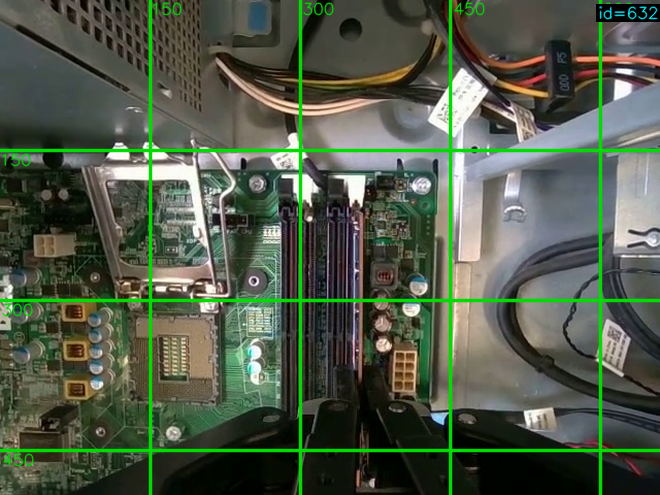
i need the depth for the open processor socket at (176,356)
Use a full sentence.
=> The open processor socket at (176,356) is at a depth of 18.9 cm.
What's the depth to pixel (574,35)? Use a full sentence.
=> Looking through the camera, pixel (574,35) is about 14.8 cm away.
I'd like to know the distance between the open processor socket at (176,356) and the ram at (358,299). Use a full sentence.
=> Between the open processor socket at (176,356) and the ram at (358,299), the distance is 8.9 cm.
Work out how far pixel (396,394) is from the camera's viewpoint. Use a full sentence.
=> The depth of pixel (396,394) is 17.8 cm.
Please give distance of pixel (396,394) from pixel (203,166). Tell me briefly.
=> Straight-line distance, pixel (396,394) to pixel (203,166): 13.4 cm.
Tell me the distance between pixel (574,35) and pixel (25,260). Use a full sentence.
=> Taking depth into account, pixel (574,35) and pixel (25,260) are 24.8 cm apart.
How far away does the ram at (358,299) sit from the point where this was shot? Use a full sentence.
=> In this image, the depth of the ram at (358,299) is roughly 17.3 cm.
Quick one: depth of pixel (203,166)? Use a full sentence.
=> Relative to the camera, pixel (203,166) sits at a depth of 18.6 cm.
